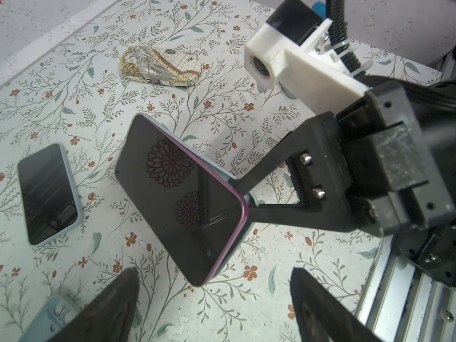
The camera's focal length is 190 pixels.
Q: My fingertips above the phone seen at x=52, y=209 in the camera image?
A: no
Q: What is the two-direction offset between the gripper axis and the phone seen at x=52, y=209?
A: 0.237 m to the left and 0.085 m down
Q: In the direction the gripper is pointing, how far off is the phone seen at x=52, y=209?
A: 0.160 m
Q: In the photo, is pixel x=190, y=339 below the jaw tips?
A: yes
